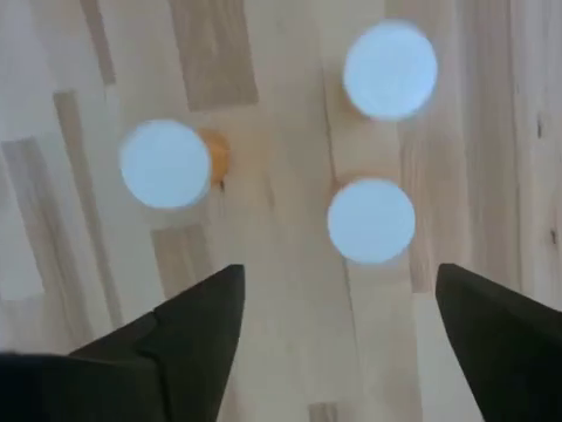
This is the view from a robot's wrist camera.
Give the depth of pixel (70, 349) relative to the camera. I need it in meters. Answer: 0.295 metres
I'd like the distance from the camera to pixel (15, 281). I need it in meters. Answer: 0.287 metres
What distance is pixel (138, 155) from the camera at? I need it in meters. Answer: 0.196 metres
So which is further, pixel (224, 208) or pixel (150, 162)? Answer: Pixel (224, 208)
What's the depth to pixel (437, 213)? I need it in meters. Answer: 0.254 metres
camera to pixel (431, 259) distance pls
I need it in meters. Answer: 0.261 metres
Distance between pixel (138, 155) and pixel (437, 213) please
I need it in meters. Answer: 0.190 metres
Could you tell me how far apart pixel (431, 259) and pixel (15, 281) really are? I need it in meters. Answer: 0.300 metres
